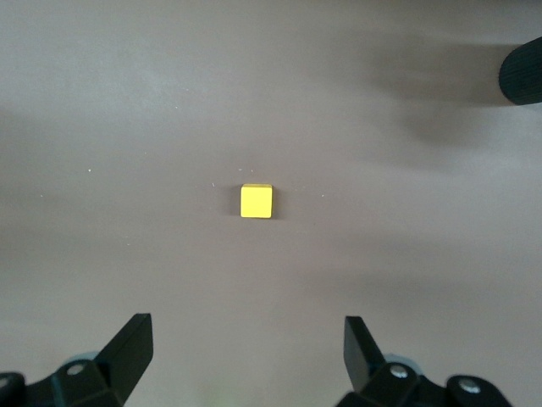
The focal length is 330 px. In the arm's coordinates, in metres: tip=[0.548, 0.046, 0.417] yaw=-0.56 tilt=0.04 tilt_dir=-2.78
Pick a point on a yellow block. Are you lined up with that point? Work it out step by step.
Yellow block: pixel (256, 203)
Going straight down, the gripper lands at: (269, 208)
Offset right in the picture ≈ -0.022 m
Offset up in the picture ≈ 0.009 m
Picture right, in the arm's axes = (cos(yaw), sin(yaw)) = (cos(-0.56), sin(-0.56)) = (0.847, -0.531)
Picture up, in the arm's axes = (-sin(yaw), cos(yaw)) = (0.531, 0.847)
Move = offset right × picture right + offset up × picture up = -0.022 × (0.847, -0.531) + 0.009 × (0.531, 0.847) = (-0.014, 0.019) m
New position = tip + move = (0.548, 0.046) + (-0.014, 0.019) = (0.534, 0.065) m
Length of the move = √((-0.014)² + 0.019²) = 0.024 m
Lined up (within 0.02 m)? 0.024 ≥ 0.02, so no
